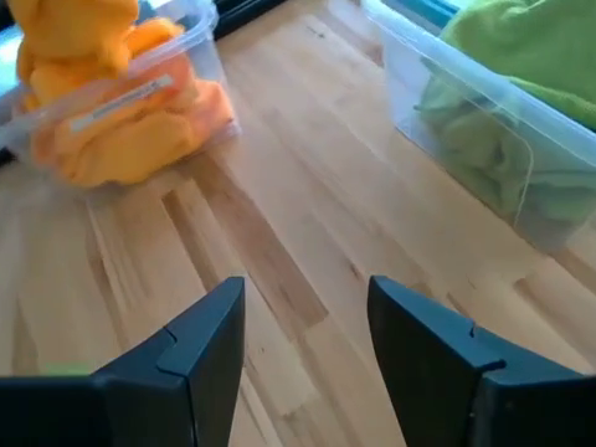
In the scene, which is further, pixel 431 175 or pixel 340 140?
pixel 340 140

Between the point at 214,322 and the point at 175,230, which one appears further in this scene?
the point at 175,230

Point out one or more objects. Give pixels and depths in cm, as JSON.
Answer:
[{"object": "held cloth", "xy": [73, 36], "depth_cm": 35.8}]

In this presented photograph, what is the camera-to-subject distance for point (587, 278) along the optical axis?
0.331 meters

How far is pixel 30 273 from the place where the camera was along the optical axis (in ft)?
1.467

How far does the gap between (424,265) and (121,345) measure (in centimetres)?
29.4

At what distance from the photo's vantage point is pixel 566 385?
0.151 ft

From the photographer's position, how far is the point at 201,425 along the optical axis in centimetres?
6.4

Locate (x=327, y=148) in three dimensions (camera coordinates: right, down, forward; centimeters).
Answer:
(3.2, -8.4, 45.5)

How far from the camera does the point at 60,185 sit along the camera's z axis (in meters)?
0.514

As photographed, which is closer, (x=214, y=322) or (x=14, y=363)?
(x=214, y=322)

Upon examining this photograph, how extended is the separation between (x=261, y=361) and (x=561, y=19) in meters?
0.345

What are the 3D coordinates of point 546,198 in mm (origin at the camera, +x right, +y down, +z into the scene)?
(191, -20, 320)

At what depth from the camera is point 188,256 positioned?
417 mm

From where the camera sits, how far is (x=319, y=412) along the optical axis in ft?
1.040

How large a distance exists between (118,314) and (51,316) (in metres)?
0.083

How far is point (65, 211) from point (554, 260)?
526 millimetres

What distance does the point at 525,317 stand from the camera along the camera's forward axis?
0.325 m
